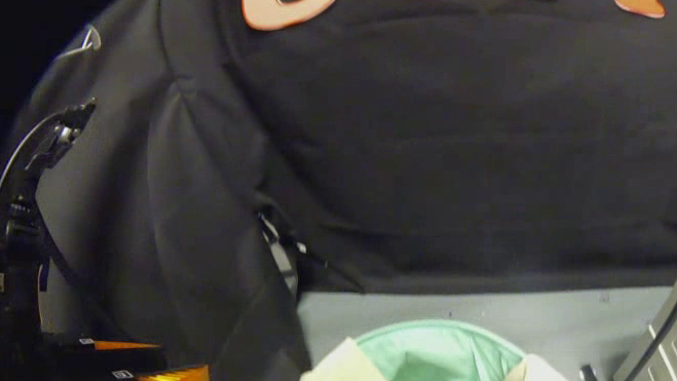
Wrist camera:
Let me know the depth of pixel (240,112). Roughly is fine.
86 cm
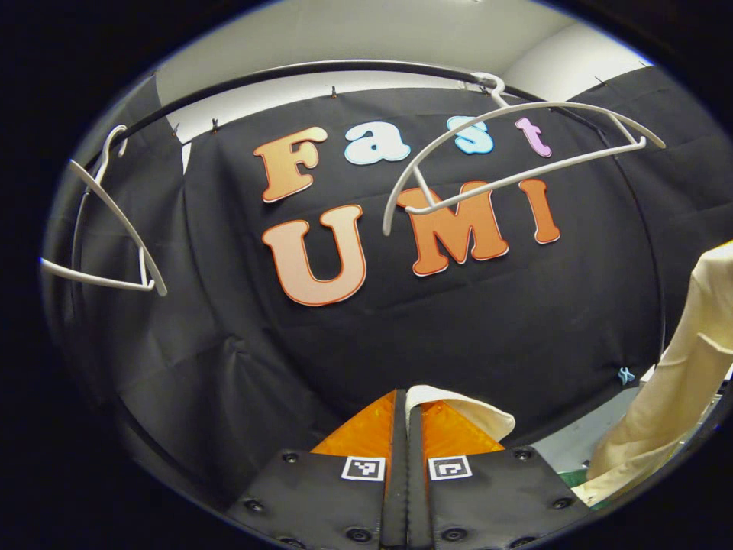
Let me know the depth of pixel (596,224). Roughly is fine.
66 cm
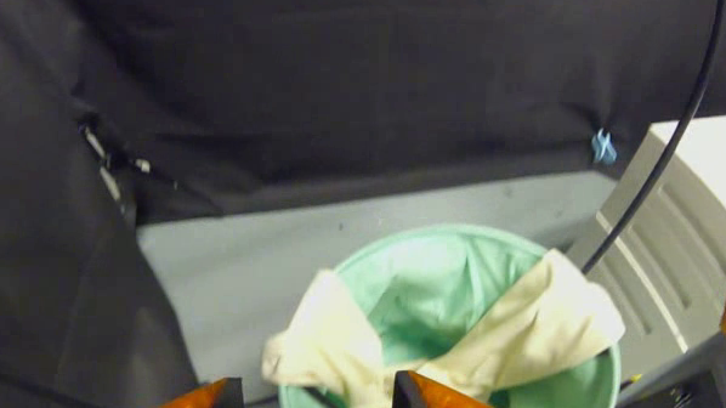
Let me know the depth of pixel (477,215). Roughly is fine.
118 cm
